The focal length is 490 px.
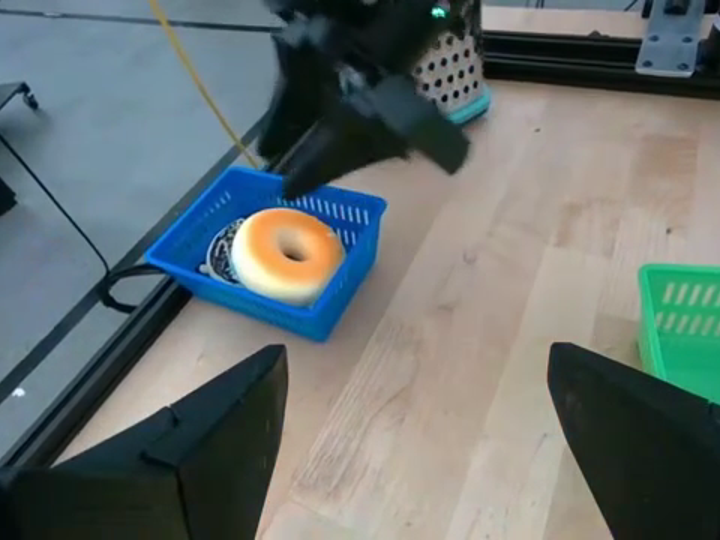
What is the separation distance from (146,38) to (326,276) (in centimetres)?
332.7

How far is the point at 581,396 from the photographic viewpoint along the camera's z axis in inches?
3.59

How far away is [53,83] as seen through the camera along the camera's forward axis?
2.805 m

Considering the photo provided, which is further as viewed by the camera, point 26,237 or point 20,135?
point 20,135

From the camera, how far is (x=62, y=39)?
3232 millimetres

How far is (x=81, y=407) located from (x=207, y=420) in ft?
1.086

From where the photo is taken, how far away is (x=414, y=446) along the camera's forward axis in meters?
0.293

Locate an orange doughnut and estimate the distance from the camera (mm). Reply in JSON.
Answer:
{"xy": [285, 251], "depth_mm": 351}

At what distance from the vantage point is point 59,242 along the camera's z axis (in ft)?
6.171

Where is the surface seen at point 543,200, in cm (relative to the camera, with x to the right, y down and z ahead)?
(15.6, -5.9, 40.8)

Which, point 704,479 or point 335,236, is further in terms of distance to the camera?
point 335,236

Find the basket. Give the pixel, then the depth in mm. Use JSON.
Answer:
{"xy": [335, 293], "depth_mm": 329}

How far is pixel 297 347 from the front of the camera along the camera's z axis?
1.159 feet

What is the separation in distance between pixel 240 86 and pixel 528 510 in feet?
8.354

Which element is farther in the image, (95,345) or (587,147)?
(95,345)

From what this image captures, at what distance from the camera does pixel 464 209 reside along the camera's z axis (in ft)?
1.367

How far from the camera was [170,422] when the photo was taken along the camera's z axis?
0.070 m

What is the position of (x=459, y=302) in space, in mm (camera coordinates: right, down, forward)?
(73, 24, 356)

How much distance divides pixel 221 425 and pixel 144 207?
2.047m
